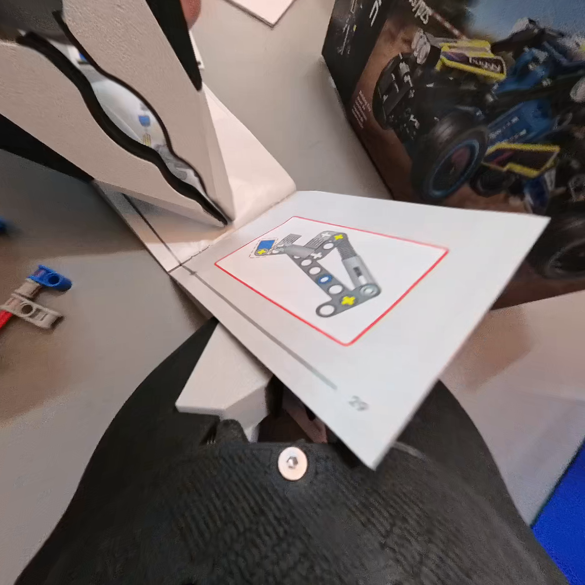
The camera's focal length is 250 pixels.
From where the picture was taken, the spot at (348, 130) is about 8 in away.
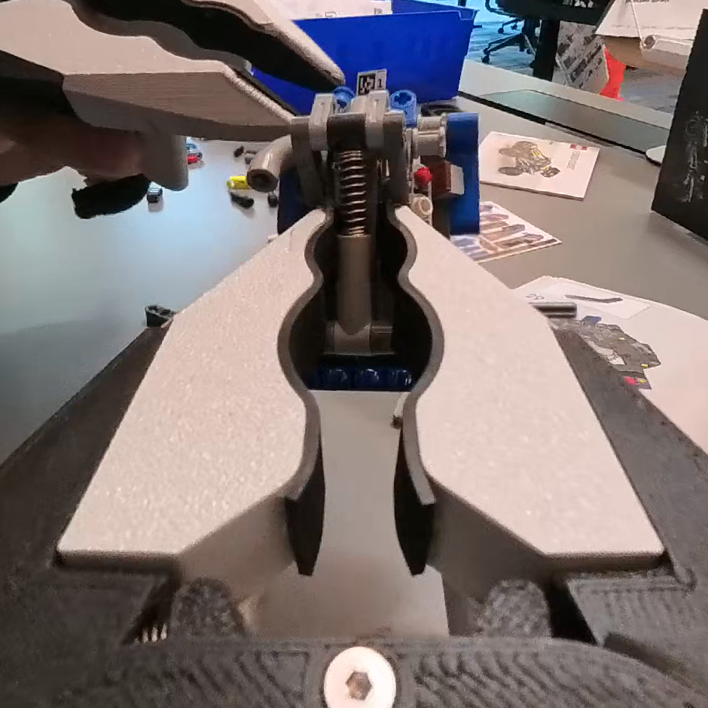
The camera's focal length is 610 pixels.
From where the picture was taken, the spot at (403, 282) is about 4 in away.
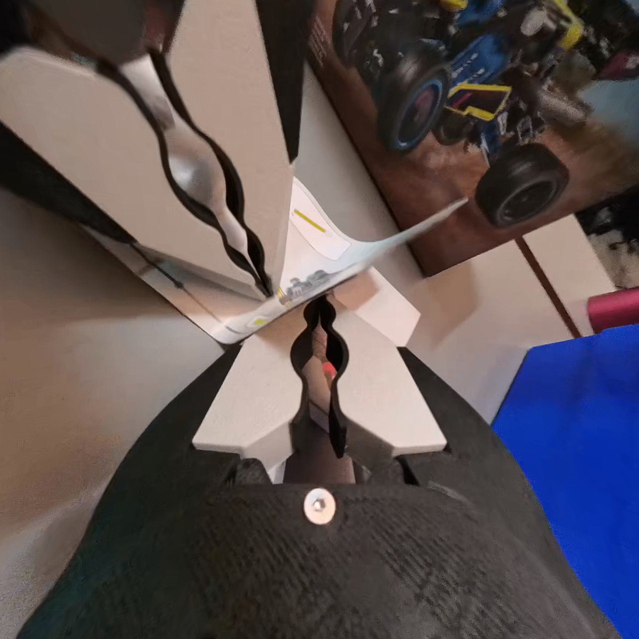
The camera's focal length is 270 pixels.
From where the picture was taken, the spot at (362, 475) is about 5 in away.
